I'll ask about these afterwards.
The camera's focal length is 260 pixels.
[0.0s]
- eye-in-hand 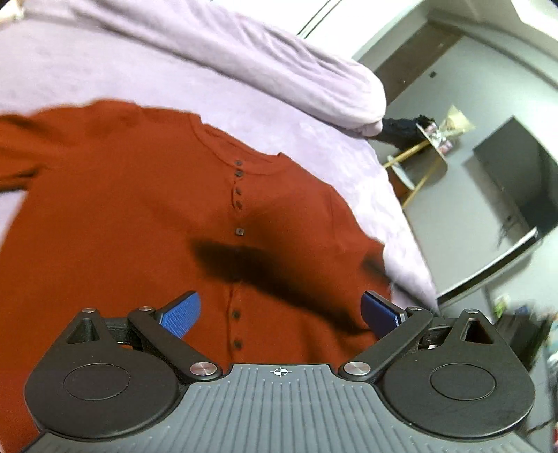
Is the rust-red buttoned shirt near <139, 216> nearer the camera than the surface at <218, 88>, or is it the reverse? the rust-red buttoned shirt near <139, 216>
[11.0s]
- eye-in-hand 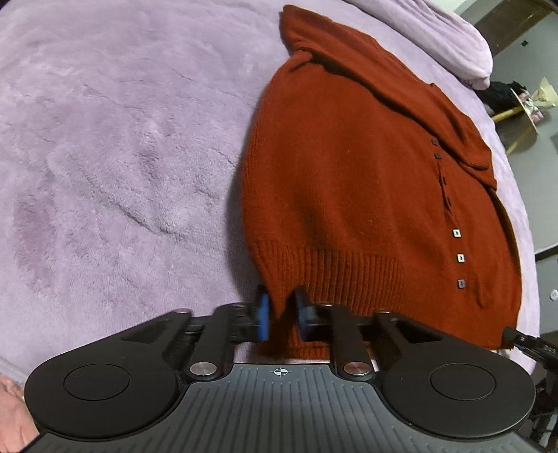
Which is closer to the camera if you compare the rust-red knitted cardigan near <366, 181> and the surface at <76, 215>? the surface at <76, 215>
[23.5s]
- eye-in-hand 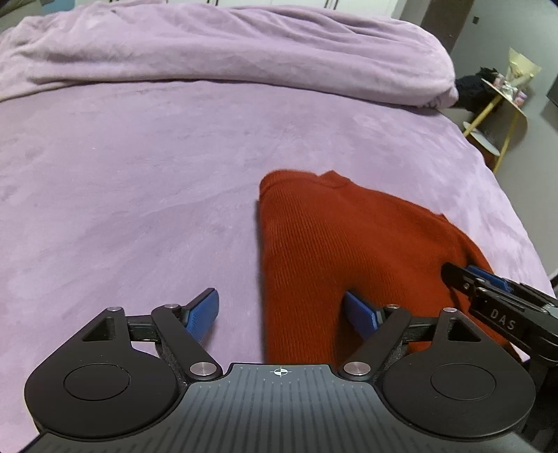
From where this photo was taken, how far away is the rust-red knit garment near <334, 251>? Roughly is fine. about 16 cm
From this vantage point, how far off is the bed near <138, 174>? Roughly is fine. about 25 cm
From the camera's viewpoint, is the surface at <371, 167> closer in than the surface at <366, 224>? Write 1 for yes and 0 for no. 0
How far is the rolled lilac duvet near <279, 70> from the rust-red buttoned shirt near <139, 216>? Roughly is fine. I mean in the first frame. about 64 cm
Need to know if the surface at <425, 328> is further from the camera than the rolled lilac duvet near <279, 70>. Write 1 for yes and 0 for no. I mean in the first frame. 0
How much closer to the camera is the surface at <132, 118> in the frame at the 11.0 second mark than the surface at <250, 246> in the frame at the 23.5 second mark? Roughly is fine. 7 cm
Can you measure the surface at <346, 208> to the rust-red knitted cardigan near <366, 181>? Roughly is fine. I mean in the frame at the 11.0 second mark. about 3 cm
